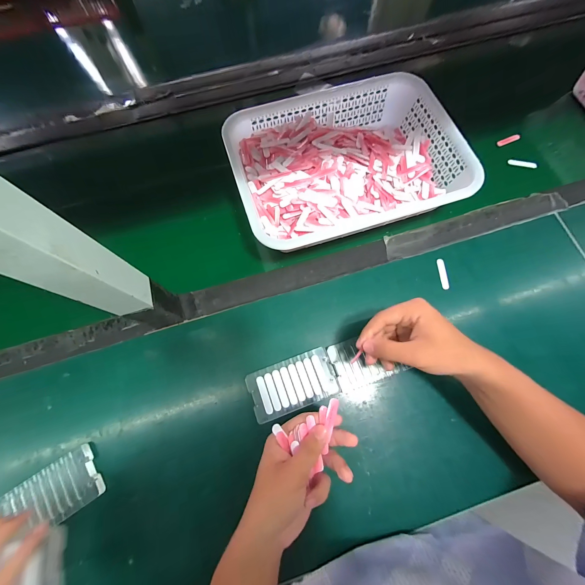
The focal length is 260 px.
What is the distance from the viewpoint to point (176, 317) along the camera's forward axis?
14.39 inches

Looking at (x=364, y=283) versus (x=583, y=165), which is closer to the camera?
(x=364, y=283)

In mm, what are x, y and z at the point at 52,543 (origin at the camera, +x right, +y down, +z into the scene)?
(-248, 260, 266)

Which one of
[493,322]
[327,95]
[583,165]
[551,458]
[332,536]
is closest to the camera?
[551,458]

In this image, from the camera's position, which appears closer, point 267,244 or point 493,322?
point 267,244

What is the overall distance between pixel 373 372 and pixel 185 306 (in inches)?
11.85

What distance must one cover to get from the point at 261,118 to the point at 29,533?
60.5cm

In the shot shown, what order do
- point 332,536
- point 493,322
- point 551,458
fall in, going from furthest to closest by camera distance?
point 493,322
point 332,536
point 551,458

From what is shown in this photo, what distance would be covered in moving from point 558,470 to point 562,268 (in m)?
0.322

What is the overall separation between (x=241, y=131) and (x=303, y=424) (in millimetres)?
462

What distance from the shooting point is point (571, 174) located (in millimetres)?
561

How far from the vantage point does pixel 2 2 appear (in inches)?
26.37

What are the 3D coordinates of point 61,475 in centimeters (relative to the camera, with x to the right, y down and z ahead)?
(-29.9, 23.6, 33.3)

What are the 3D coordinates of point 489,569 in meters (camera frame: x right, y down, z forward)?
(0.207, 0.291, 0.271)

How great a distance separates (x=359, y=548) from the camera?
1.018 ft

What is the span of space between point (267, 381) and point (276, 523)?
152 mm

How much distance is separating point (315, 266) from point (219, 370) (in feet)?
0.716

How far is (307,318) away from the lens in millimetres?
391

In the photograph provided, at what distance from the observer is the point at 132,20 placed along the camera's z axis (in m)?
0.783

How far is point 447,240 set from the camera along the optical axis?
438 mm

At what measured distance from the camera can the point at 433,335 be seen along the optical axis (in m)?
0.276

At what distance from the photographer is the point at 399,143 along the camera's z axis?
0.477 meters

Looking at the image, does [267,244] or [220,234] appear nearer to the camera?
[267,244]
